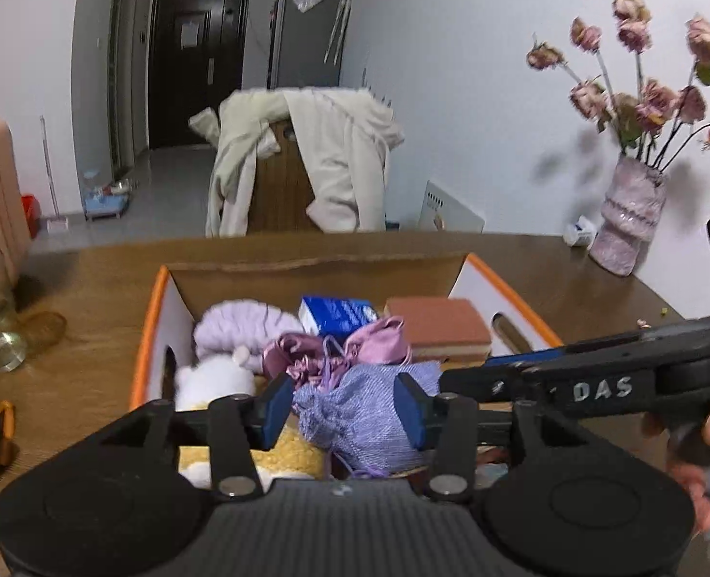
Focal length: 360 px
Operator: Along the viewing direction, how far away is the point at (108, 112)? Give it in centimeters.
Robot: 239.2 cm
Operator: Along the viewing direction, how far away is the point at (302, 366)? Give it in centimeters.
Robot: 26.6 cm
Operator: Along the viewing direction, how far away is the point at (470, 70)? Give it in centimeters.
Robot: 113.3 cm
